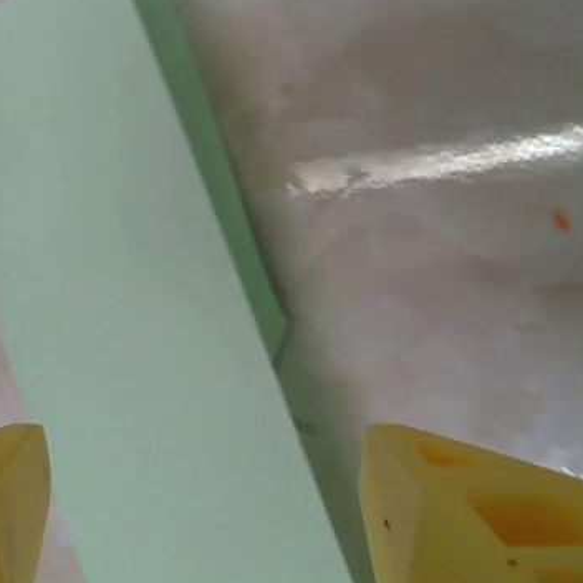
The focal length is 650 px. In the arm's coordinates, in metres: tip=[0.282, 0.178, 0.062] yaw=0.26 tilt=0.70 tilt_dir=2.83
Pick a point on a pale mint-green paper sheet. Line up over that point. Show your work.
Pale mint-green paper sheet: at (189, 499)
Spot straight below the gripper: (351, 356)
Offset right in the picture ≈ -0.044 m
Offset up in the picture ≈ -0.046 m
Picture right, in the arm's axes = (cos(yaw), sin(yaw)) = (cos(0.26), sin(0.26)) = (0.966, 0.257)
Picture up, in the arm's axes = (-sin(yaw), cos(yaw)) = (-0.257, 0.966)
Move = offset right · picture right + offset up · picture up = -0.044 · (0.966, 0.257) + (-0.046) · (-0.257, 0.966) = (-0.031, -0.056) m
Goal = tip + move = (0.282, 0.178) + (-0.031, -0.056) = (0.251, 0.122) m
Distance to move = √((-0.031)² + (-0.056)²) = 0.064 m
Lined up already (within 0.02 m)? 0.064 ≥ 0.02, so no
